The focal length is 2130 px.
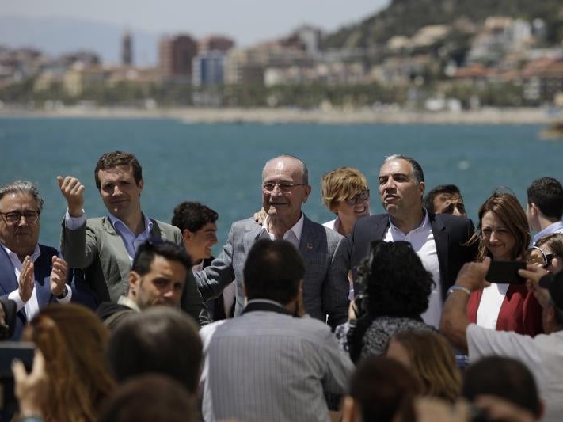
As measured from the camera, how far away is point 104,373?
6.43 m

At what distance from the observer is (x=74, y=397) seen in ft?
21.2

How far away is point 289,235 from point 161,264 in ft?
8.57

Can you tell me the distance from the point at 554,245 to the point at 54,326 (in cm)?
564

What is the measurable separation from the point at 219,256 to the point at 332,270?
922mm

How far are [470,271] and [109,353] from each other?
294cm

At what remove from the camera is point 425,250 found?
10766mm

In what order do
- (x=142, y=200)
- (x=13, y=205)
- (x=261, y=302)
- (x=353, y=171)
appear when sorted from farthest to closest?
(x=142, y=200) > (x=353, y=171) > (x=13, y=205) > (x=261, y=302)

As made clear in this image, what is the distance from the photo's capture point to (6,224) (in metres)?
10.2

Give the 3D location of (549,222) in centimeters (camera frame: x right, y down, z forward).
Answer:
(163, 7, 1305)

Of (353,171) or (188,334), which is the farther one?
(353,171)

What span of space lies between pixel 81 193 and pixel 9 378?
3.33m

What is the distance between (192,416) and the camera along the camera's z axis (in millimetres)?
4801

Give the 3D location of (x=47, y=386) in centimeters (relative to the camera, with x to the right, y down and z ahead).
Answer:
(-69, 52, 632)

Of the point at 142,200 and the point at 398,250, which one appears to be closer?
the point at 398,250

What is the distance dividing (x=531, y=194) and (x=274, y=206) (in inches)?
119

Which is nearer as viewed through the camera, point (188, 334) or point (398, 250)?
point (188, 334)

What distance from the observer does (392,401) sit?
5401mm

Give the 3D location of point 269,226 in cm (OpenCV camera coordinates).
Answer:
(-6, 8, 1067)

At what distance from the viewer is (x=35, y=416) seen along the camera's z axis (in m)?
6.07

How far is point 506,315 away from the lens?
9888mm

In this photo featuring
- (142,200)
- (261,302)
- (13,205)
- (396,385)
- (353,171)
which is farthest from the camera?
(142,200)

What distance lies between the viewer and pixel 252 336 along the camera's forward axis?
7.19 m
